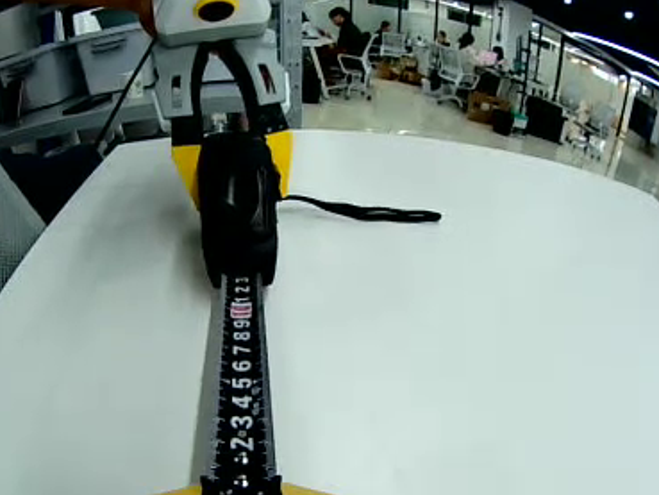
Prompt: Find the distance between the spot at pixel x=97, y=297 and the camera. Roughly is fine.
Response: 21 cm

Prompt: Find the distance between the spot at pixel x=309, y=206 and the camera. Roughly is fine.
Response: 34 cm

Prompt: Find the distance between the spot at pixel x=295, y=138 and the camera. Roughly is fine.
Response: 51 cm

